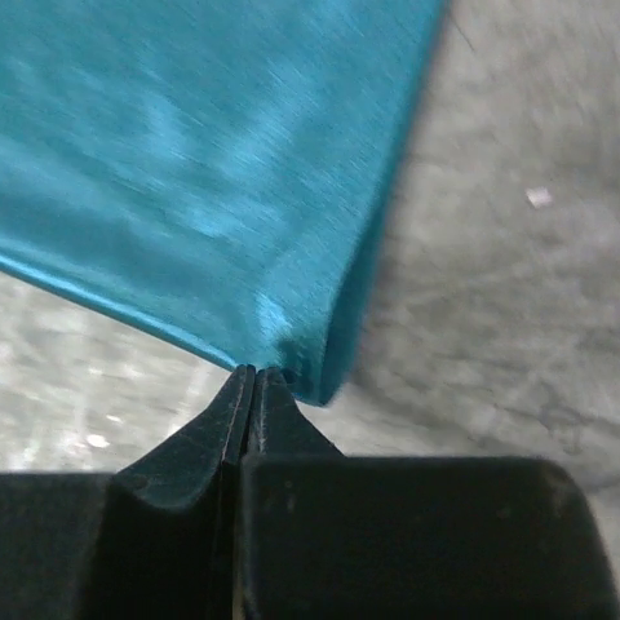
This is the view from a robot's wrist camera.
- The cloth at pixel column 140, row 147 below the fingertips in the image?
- No.
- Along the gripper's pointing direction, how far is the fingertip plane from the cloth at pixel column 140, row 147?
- 6.1 cm.
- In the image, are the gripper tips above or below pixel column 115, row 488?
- Above.
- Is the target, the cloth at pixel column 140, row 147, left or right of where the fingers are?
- Left.
